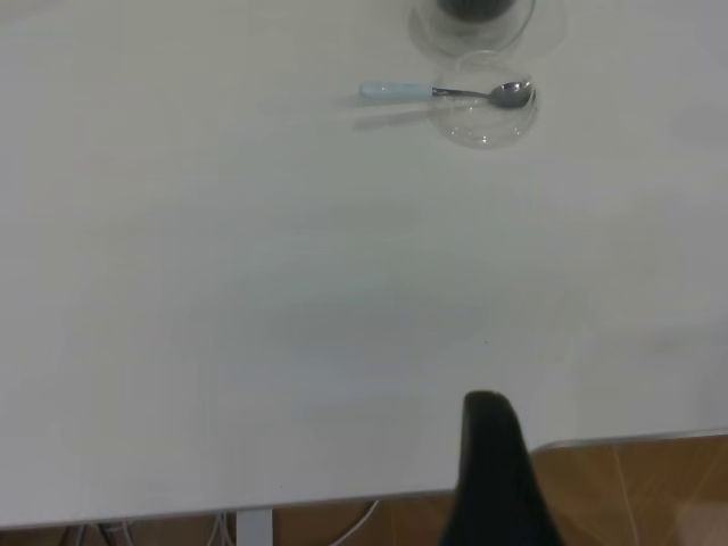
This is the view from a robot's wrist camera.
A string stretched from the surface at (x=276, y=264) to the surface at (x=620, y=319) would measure twenty-five centimetres.
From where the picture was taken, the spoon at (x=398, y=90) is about fifty-eight centimetres away.
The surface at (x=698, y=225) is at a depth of fifty-two centimetres.
